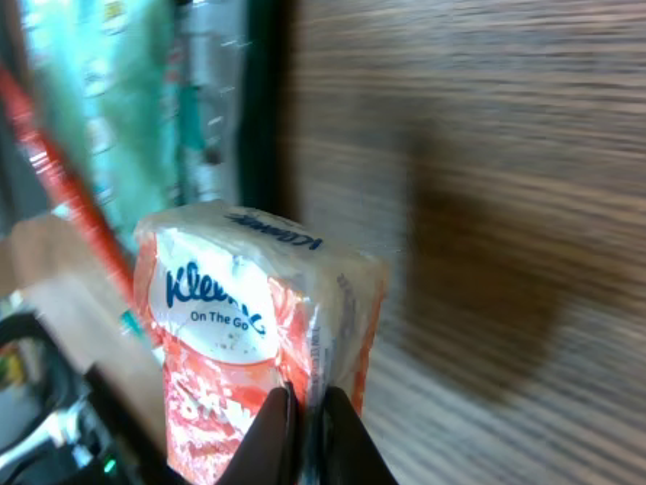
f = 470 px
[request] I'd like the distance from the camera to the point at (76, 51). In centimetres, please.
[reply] 14.3 centimetres.
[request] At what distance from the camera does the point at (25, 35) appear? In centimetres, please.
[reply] 34.5 centimetres.
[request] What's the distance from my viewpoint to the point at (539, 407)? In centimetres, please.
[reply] 11.1 centimetres.
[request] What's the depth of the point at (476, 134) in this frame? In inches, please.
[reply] 4.1 inches.
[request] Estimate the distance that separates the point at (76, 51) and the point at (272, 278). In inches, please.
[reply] 4.2 inches.
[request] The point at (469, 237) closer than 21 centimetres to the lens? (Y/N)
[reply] Y.
